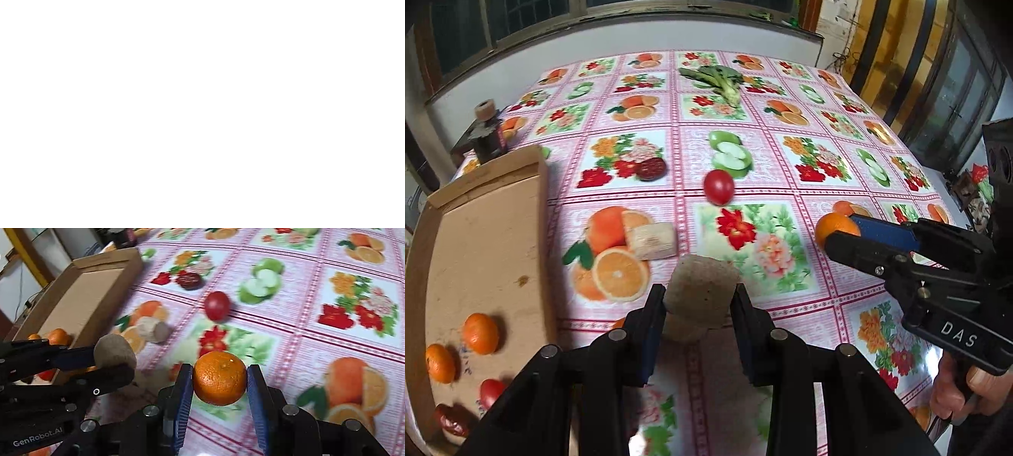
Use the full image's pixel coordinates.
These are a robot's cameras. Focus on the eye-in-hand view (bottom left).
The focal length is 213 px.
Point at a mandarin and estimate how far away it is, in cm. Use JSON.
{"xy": [219, 383], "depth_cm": 10.9}
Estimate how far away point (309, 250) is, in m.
0.28
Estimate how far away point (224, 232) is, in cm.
37.0
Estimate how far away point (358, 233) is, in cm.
28.5
